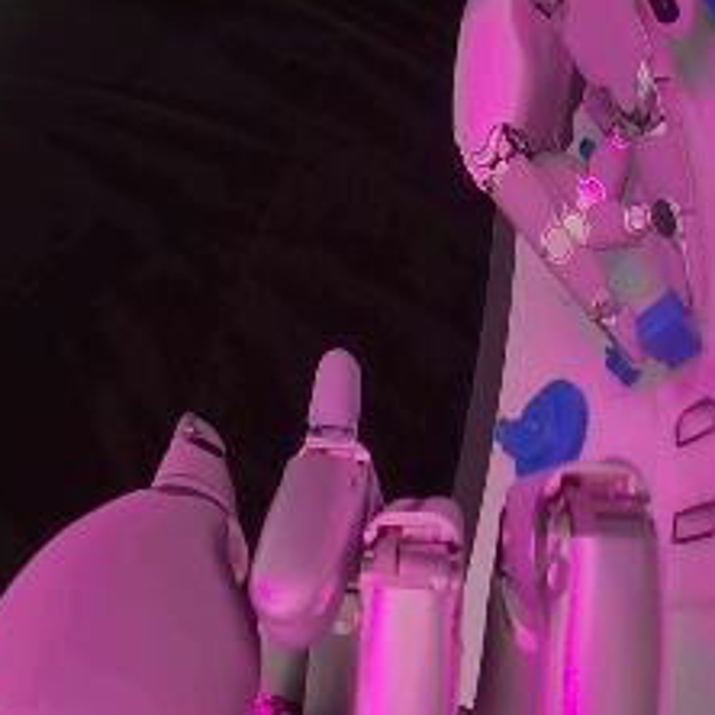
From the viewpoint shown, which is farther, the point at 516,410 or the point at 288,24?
the point at 288,24

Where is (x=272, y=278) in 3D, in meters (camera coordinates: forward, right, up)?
(0.738, -0.140, 0.108)

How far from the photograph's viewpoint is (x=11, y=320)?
1.944 feet

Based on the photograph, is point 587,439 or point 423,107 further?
point 423,107

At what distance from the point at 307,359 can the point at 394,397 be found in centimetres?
14.9

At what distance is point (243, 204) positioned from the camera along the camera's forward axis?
2.544ft

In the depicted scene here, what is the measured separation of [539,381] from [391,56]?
924 millimetres

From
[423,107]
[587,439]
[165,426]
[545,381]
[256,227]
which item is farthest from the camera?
[423,107]

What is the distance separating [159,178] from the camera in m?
0.754

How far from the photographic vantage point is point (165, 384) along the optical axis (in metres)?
0.630

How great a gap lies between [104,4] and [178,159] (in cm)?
55.7

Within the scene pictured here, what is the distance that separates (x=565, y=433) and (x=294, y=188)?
0.670m

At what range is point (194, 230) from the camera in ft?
2.407

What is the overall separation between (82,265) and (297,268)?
0.378m

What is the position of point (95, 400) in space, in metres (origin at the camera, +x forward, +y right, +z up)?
(0.590, -0.398, -0.044)

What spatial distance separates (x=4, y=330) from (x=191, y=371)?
0.345 meters

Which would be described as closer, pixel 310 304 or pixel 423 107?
pixel 310 304

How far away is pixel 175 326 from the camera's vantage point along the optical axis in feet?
2.183

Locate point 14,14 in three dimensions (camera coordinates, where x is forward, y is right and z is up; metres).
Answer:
(0.873, -0.872, 0.851)

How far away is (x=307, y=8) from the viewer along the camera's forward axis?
102.9 cm

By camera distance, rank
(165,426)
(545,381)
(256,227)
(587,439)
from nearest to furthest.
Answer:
(587,439) → (545,381) → (165,426) → (256,227)

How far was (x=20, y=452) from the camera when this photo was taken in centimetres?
52.9

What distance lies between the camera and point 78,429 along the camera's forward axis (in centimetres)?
56.8
